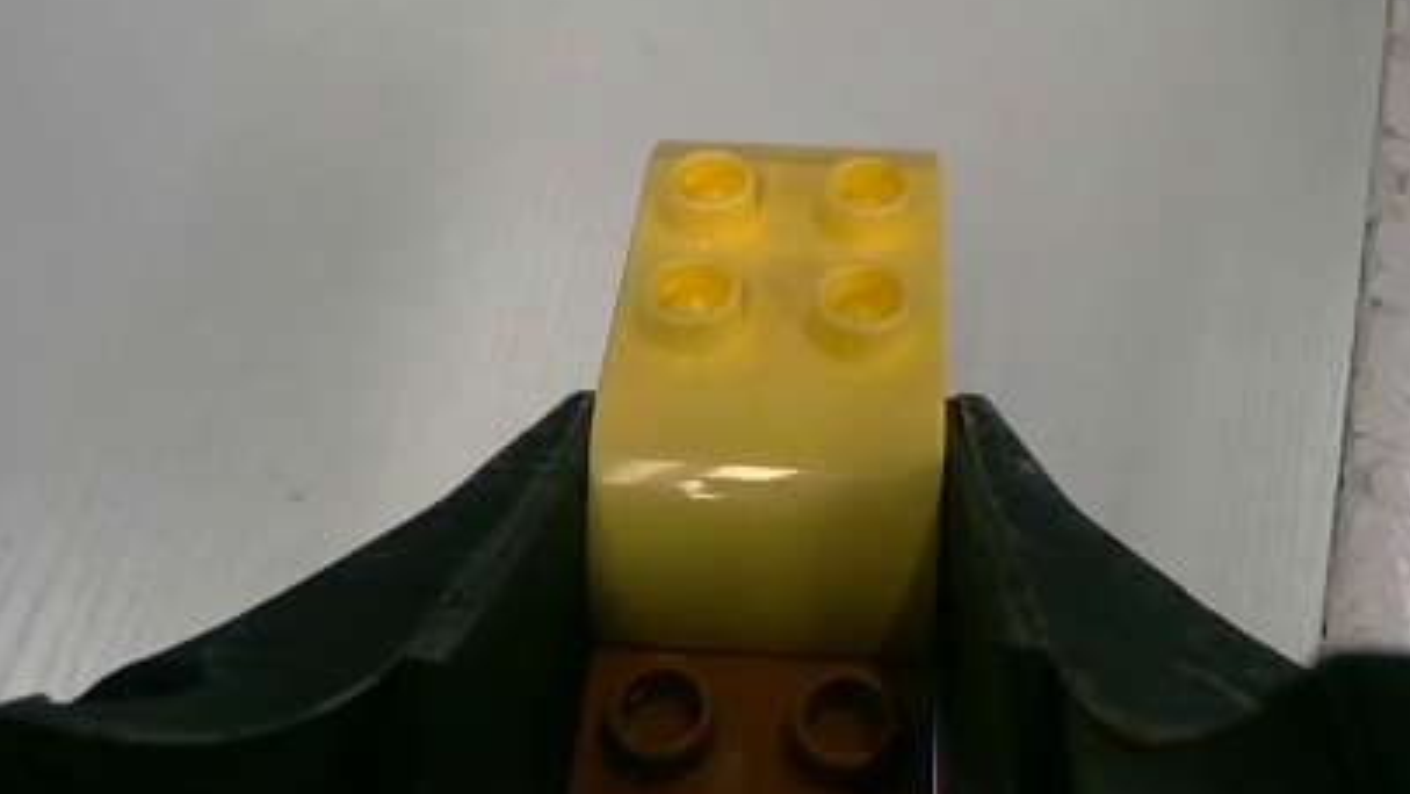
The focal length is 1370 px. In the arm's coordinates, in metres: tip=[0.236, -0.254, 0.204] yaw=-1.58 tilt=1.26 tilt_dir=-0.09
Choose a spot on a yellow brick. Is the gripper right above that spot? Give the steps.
Yellow brick: pixel (767, 374)
Spot straight below the gripper: (760, 426)
Error right in the image ≈ -0.005 m
Error up in the image ≈ -0.002 m
Image right, in the arm's axes = (cos(yaw), sin(yaw)) = (cos(-1.58), sin(-1.58)) = (-0.009, -1.000)
Image up, in the arm's axes = (-sin(yaw), cos(yaw)) = (1.000, -0.009)
Move = error right × image right + error up × image up = -0.005 × (-0.009, -1.000) + (-0.002) × (1.000, -0.009) = (-0.002, 0.005) m
Goal = tip + move = (0.236, -0.254) + (-0.002, 0.005) = (0.234, -0.249) m
Distance to move = √((-0.002)² + 0.005²) = 0.005 m
Lined up (within 0.02 m)? 0.005 < 0.02, so yes
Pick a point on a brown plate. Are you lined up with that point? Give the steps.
Brown plate: pixel (757, 729)
Spot straight below the gripper: (760, 426)
Error right in the image ≈ -0.005 m
Error up in the image ≈ -0.032 m
Image right, in the arm's axes = (cos(yaw), sin(yaw)) = (cos(-1.58), sin(-1.58)) = (-0.009, -1.000)
Image up, in the arm's axes = (-sin(yaw), cos(yaw)) = (1.000, -0.009)
Move = error right × image right + error up × image up = -0.005 × (-0.009, -1.000) + (-0.032) × (1.000, -0.009) = (-0.032, 0.005) m
Goal = tip + move = (0.236, -0.254) + (-0.032, 0.005) = (0.204, -0.249) m
Distance to move = √((-0.032)² + 0.005²) = 0.032 m
Lined up (within 0.02 m)? 0.032 ≥ 0.02, so no
